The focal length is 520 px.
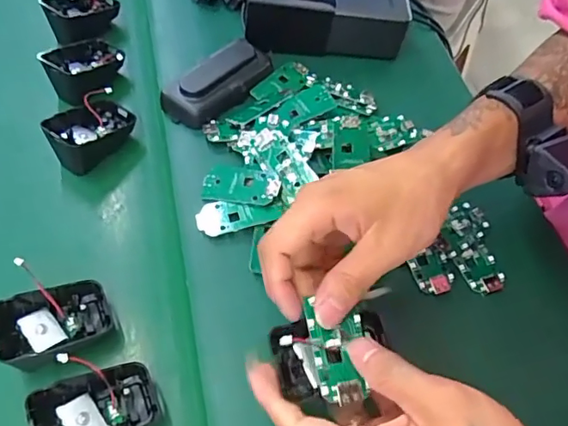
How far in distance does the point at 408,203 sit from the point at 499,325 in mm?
191

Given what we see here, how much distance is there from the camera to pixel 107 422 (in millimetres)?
313

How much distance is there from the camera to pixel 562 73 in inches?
14.20

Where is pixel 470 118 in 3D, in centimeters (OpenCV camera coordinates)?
(11.9, -6.1, 32.9)

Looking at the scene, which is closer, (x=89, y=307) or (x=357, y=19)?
(x=89, y=307)

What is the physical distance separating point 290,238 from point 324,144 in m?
0.162

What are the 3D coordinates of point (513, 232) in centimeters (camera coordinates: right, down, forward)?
(18.9, 1.6, 42.4)

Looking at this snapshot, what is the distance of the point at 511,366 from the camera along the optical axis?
40.1 cm

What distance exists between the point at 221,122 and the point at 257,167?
6.6cm

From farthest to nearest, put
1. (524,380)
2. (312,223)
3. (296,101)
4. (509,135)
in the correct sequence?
(296,101)
(524,380)
(509,135)
(312,223)

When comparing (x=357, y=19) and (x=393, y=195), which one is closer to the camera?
(x=393, y=195)

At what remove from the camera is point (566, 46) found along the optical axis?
1.219 ft

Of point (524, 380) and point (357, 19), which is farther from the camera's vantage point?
point (357, 19)

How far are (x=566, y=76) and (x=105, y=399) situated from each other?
37.6 centimetres

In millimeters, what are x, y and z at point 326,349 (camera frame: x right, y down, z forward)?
(24, 77, 289)

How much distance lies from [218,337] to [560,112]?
0.286m

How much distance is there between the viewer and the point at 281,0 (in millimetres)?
475

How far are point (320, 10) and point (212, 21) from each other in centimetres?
13.2

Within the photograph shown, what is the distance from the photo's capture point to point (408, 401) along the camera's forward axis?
0.836 ft

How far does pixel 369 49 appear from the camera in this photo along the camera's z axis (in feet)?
1.683

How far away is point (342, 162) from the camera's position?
0.418 meters

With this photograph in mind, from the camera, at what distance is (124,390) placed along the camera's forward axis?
324mm

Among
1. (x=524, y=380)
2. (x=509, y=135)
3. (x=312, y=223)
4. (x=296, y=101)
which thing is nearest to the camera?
(x=312, y=223)
